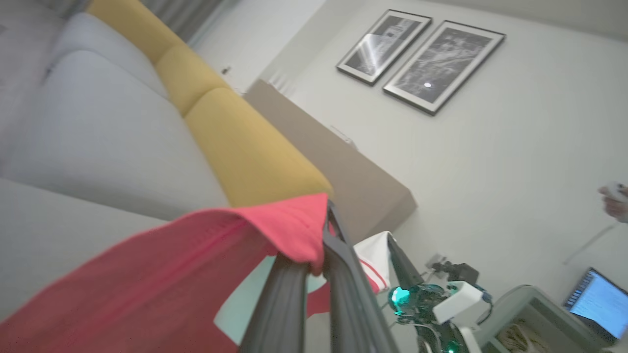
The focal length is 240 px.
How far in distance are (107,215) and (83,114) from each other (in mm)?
456

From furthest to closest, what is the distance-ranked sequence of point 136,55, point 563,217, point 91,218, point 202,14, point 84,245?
point 202,14, point 136,55, point 563,217, point 91,218, point 84,245

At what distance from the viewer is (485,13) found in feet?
4.706

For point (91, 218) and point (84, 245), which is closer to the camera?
point (84, 245)

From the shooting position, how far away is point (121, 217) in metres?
0.436

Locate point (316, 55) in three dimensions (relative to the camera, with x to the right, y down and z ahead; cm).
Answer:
(1.6, -115.7, 207.8)

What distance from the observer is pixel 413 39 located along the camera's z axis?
1.619m

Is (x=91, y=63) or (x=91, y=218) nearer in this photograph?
(x=91, y=218)

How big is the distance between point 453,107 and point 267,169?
1088mm

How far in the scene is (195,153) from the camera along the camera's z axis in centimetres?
105.4

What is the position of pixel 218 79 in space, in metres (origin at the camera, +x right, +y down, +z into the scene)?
(-0.692, -0.784, 1.717)

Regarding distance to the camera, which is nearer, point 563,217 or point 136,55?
point 563,217

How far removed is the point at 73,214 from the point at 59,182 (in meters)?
0.205

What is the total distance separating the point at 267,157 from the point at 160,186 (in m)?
0.460

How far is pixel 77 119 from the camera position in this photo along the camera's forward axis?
61.6cm

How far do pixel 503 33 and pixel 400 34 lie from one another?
634mm

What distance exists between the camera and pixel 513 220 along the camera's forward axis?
39.59 inches

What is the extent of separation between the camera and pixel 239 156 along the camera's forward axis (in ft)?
3.698

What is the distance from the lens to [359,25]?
1.964m

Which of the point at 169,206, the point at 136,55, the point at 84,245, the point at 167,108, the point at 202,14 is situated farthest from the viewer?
the point at 202,14

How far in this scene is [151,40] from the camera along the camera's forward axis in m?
2.163

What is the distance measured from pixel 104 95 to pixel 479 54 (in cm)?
182.6

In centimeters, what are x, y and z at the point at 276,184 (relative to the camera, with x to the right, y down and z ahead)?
(-15.0, -1.2, 95.2)
